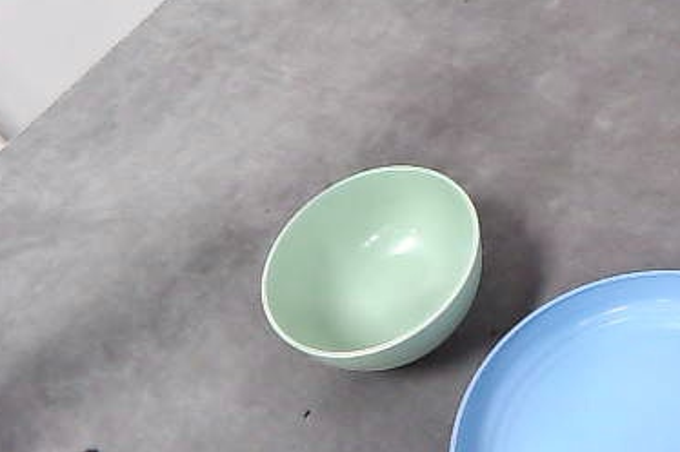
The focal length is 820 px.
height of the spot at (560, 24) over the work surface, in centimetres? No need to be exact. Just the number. 0
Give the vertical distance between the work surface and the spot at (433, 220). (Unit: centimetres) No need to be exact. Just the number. 2
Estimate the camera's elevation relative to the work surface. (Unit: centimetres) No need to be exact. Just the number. 40
